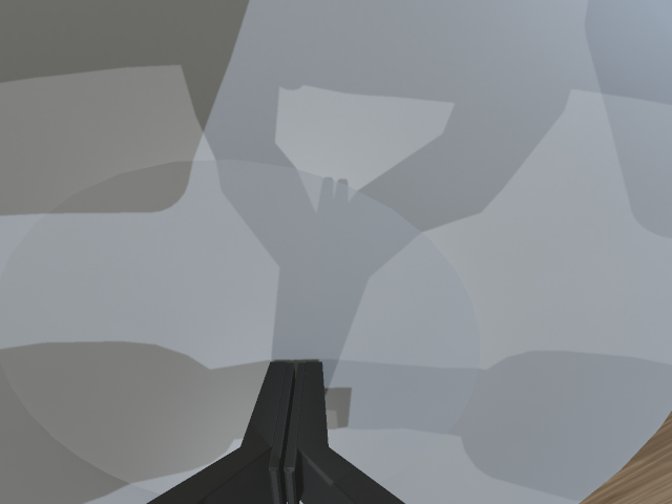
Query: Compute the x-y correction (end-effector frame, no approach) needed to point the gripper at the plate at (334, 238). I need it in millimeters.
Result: The end effector points straight at the plate after shifting 11 mm to the right and 46 mm up.
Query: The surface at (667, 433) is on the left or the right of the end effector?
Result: Relative to the gripper, the surface at (667, 433) is on the right.
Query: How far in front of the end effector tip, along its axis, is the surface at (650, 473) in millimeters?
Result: Along the tool axis, the surface at (650, 473) sits beyond the tool tip by 14 mm.
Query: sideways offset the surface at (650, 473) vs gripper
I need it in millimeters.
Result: Lining my fingers up with the surface at (650, 473) takes a sideways move of 139 mm to the right.
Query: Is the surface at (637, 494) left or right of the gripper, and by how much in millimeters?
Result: Measured left/right from the fingertips, the surface at (637, 494) sits 141 mm to the right.
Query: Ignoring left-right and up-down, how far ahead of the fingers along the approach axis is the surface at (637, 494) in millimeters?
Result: The approach-axis offset between the TCP and the surface at (637, 494) is 15 mm.
